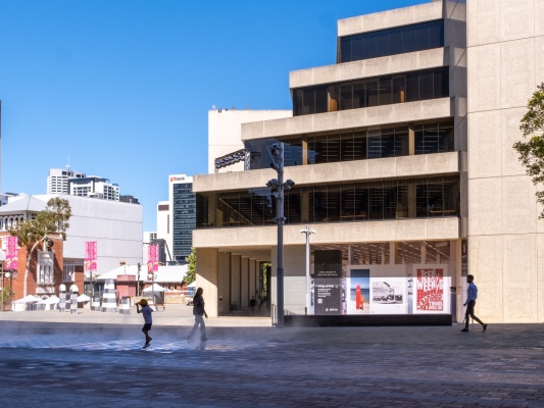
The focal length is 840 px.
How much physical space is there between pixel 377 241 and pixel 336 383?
3370 centimetres

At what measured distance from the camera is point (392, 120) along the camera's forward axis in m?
48.3

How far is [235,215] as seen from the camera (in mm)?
53668

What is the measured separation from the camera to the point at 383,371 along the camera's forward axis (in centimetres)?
1677

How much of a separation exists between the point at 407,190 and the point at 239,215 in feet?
37.6

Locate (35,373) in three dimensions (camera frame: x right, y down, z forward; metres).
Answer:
(-4.81, 3.45, 17.08)

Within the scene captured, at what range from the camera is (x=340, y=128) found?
5004 centimetres

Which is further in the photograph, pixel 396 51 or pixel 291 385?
pixel 396 51

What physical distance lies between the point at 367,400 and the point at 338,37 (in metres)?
44.2

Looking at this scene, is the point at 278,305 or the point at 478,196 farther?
the point at 478,196

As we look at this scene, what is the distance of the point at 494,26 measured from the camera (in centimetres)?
4201

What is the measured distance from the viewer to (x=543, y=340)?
80.4 feet

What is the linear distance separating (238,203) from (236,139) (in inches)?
997

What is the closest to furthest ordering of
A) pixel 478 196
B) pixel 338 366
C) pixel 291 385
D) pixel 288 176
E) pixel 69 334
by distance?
pixel 291 385, pixel 338 366, pixel 69 334, pixel 478 196, pixel 288 176

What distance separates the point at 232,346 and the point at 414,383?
1130cm

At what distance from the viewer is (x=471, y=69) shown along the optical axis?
1682 inches

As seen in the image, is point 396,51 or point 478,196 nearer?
point 478,196

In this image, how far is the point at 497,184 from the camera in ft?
136

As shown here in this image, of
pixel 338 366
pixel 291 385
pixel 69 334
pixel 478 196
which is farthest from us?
pixel 478 196

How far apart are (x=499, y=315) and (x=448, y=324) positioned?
8.19 meters

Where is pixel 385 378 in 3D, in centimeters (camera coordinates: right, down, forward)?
(207, 320, 1544)

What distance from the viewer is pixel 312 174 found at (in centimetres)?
5027

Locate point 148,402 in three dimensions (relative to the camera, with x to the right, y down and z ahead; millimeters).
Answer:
(-1852, 2977, 12632)
